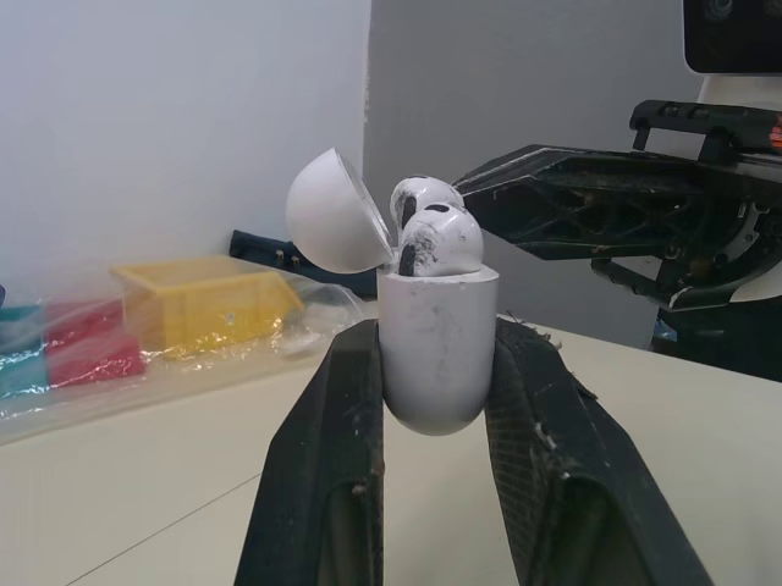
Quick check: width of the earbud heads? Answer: Roughly 0.5 inches.
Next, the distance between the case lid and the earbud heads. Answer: 0.7 inches
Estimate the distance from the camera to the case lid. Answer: Somewhere near 3.3 inches.
